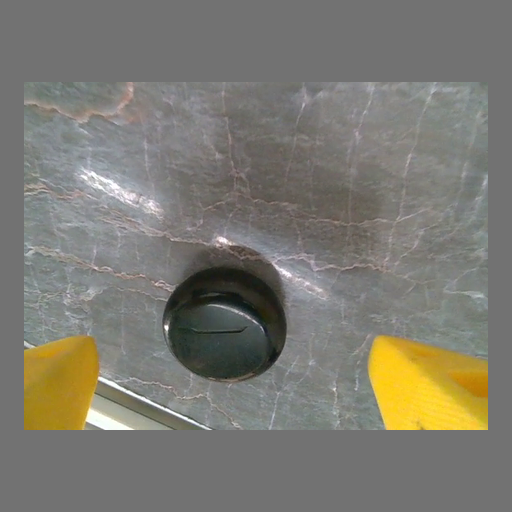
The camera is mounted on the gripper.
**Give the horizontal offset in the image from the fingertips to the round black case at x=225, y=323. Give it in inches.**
left 0.1 inches

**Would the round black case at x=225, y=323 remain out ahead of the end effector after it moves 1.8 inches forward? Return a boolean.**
false

